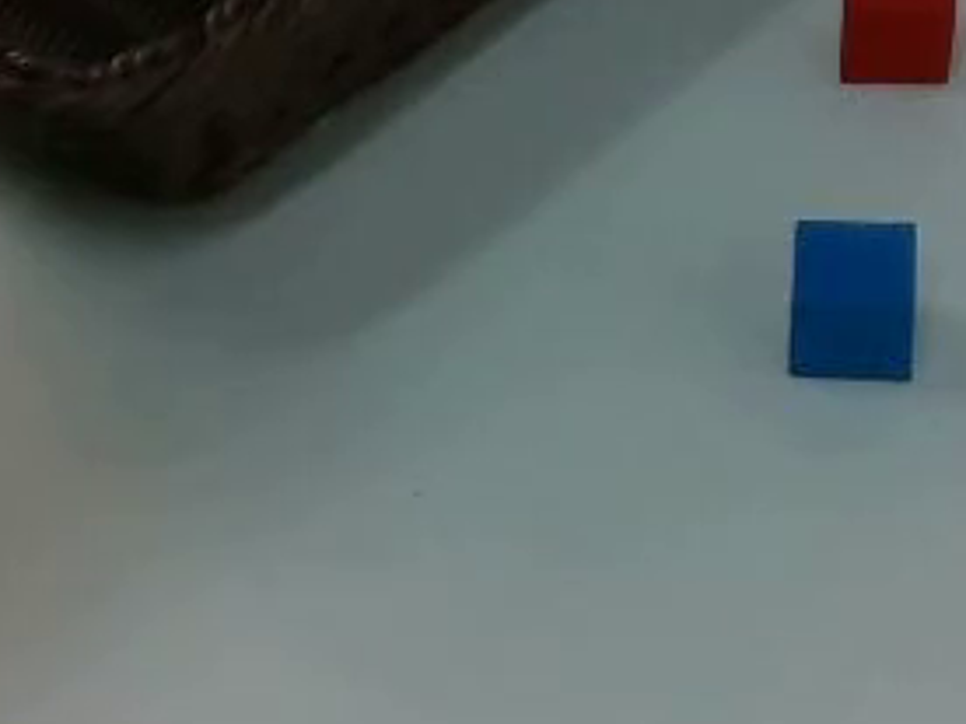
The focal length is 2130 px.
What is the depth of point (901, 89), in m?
0.58
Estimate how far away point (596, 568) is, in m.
0.48
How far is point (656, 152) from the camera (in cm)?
57.1
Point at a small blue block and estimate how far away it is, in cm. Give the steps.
Pixel: (855, 267)
Edge pixels: (850, 375), (858, 225)
Apparent span = sqrt((858 - 850)^2 + (375 - 225)^2) = 150 px
Actual span: about 3.6 cm
Depth = focal length * actual span / apparent span = 2130 * 3.6 / 150 = 51.1 cm
